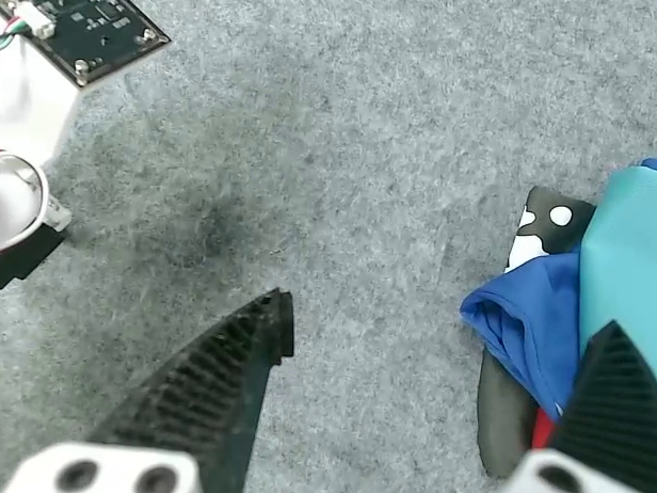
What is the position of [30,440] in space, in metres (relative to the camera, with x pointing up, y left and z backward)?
(-0.100, 0.155, -0.250)

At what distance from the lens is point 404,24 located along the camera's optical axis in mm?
264

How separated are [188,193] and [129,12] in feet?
0.347

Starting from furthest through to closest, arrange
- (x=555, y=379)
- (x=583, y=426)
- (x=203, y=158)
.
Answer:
1. (x=203, y=158)
2. (x=555, y=379)
3. (x=583, y=426)

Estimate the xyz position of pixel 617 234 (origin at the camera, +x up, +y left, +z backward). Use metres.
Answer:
(0.005, -0.127, -0.216)

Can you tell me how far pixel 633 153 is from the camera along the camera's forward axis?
271 millimetres

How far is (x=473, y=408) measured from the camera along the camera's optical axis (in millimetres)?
266

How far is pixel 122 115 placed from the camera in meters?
0.253

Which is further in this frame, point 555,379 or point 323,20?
point 323,20

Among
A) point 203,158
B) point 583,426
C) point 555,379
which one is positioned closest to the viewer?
point 583,426

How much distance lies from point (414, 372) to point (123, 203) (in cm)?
17.9

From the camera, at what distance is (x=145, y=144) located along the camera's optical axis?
0.254 meters

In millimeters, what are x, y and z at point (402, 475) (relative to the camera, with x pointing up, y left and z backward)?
(-122, -40, -262)

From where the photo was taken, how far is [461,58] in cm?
26.6

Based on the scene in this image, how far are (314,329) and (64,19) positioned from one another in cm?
17.6

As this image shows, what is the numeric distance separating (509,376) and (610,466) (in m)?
0.188

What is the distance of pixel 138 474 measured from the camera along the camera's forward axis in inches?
2.88

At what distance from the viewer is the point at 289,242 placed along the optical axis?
0.847ft

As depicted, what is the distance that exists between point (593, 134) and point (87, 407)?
0.308m

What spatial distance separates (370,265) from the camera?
0.261 metres

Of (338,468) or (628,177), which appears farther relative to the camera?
(338,468)

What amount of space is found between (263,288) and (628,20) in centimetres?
25.1

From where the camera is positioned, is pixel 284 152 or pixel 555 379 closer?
pixel 555 379
